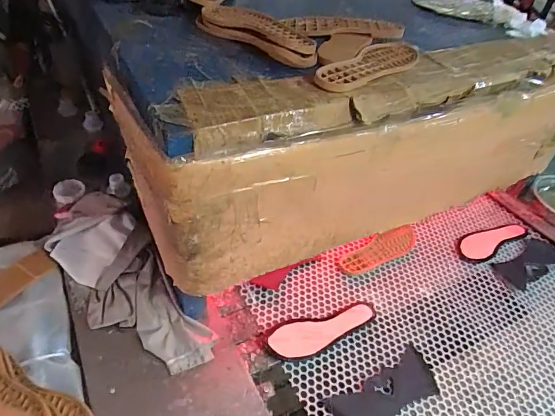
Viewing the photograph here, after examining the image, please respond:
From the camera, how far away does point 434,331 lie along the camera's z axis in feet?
2.635

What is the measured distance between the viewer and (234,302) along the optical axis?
0.799 m

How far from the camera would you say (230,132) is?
492mm

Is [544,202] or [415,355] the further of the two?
[544,202]

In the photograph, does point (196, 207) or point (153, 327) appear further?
point (153, 327)

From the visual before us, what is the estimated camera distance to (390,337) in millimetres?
776

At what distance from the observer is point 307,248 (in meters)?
0.693

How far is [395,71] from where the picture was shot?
2.074ft

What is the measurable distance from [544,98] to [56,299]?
102.3 centimetres

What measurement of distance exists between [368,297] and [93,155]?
0.819m

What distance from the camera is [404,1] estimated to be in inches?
40.63

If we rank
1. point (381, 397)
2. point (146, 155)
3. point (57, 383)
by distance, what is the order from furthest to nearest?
point (381, 397) → point (57, 383) → point (146, 155)

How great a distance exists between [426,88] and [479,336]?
20.27 inches

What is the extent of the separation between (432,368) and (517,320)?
0.250 meters

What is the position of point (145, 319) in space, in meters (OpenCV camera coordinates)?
(-0.239, 0.202, 0.717)

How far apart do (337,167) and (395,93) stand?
0.460ft

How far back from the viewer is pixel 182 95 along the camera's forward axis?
52.3 centimetres

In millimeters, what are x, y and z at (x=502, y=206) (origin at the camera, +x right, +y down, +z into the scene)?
(623, -4, 1098)

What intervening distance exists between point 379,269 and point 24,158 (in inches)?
38.67

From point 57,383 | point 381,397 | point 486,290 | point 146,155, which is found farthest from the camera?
point 486,290

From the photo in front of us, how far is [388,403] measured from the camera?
673 mm

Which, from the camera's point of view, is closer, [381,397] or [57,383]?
[57,383]

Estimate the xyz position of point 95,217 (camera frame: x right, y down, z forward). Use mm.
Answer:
(-375, 19, 818)
